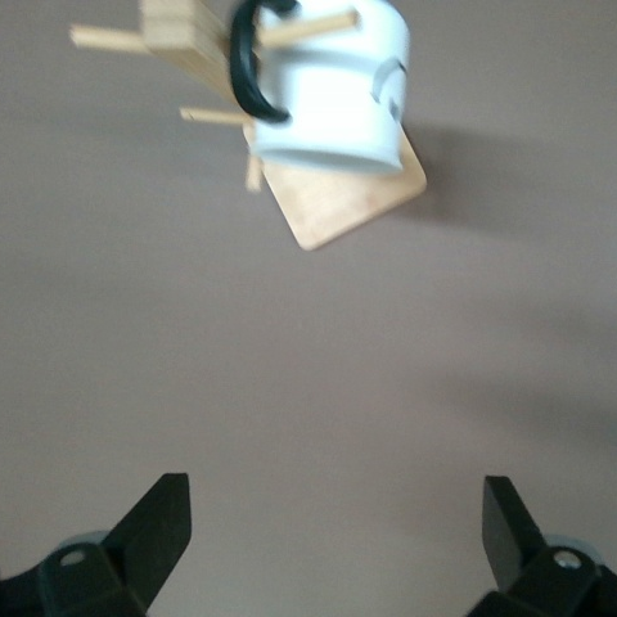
To point the jaws dead-on at the shiny black loop handle, how much should they move horizontally and vertically in the gripper's frame? Roughly is fine.
left by 5 cm and up by 16 cm
Project the fingertip-to-shiny black loop handle vector onto the approach axis: how long is it? Roughly is fine.
10 cm
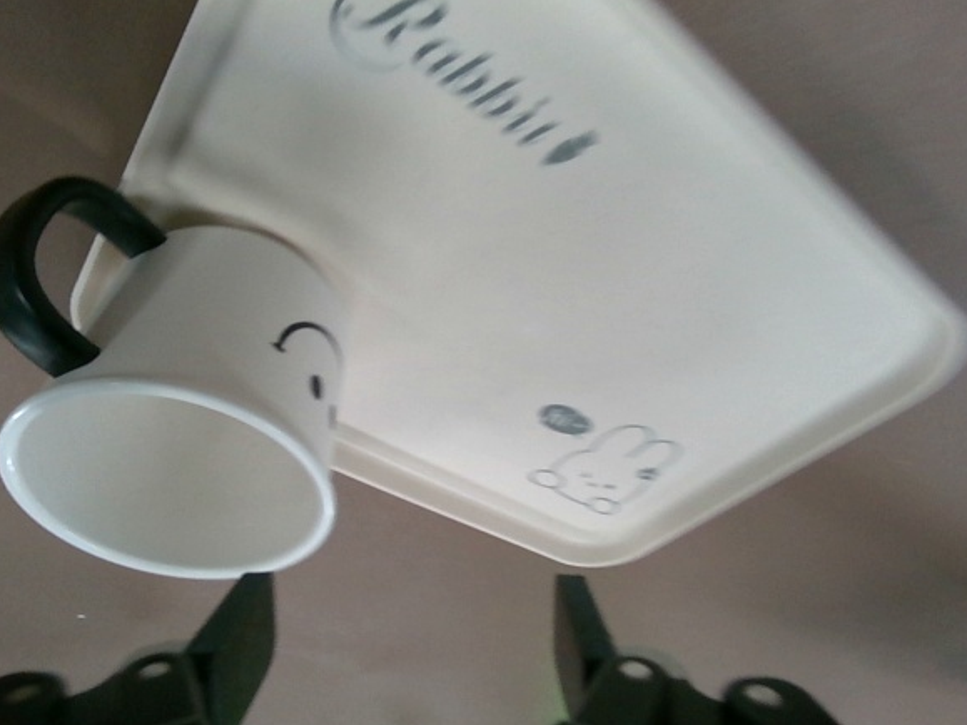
To point the jaws dead-on at the shiny black loop handle, how much should they move horizontally and vertically in the gripper's frame? Roughly is fine.
left by 10 cm and up by 8 cm
Project the fingertip-to-white smiley cup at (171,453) vector onto the approach axis: how long is it? Roughly is fine.
7 cm
